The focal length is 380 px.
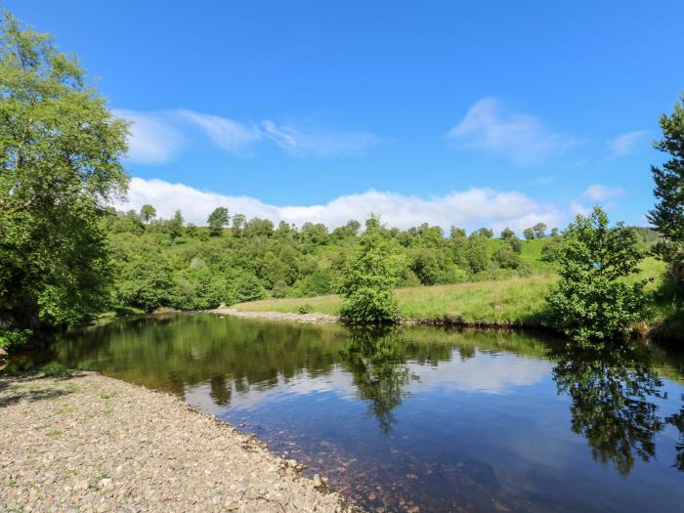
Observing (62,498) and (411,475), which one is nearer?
(62,498)

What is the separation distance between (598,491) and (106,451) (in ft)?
49.8

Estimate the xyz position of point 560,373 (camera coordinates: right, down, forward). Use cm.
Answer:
(1362, 731, 2355)

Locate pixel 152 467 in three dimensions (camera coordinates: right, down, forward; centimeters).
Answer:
(-570, 637, 1139)

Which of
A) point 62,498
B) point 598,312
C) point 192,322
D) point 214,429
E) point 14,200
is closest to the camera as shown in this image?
point 62,498

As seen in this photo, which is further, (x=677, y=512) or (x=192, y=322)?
(x=192, y=322)

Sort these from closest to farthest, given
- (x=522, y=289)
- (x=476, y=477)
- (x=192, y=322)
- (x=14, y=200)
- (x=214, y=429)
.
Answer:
(x=476, y=477), (x=214, y=429), (x=14, y=200), (x=522, y=289), (x=192, y=322)

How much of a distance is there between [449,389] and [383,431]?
709cm

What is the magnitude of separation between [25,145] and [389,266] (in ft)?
134

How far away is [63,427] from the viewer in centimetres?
1491

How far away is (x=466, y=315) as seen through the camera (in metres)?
48.3

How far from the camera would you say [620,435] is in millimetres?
14391

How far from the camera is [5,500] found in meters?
8.93

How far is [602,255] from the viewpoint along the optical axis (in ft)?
95.9

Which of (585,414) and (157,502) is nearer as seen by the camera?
(157,502)

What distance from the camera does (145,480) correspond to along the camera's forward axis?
10523mm

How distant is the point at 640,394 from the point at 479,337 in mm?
20632

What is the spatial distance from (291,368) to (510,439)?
59.8 ft

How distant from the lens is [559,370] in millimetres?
24266

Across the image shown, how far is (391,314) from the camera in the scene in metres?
54.4

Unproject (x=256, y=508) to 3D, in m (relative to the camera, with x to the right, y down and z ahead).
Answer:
(-2.15, 6.33, 9.48)

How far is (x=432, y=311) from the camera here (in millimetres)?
52875

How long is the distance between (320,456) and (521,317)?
117 feet
